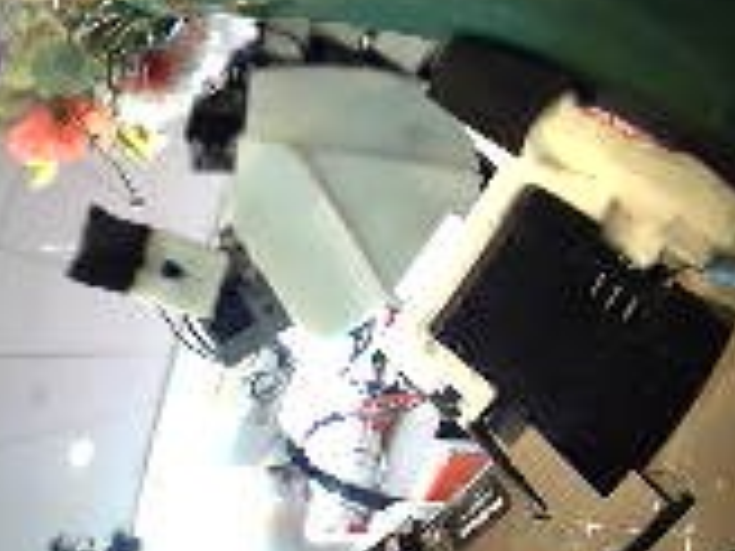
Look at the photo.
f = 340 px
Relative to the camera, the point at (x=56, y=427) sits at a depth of 1.53 meters.
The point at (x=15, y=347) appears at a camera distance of 1.18 meters.
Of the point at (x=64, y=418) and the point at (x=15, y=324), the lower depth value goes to the point at (x=15, y=324).
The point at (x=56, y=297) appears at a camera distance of 1.46 meters.
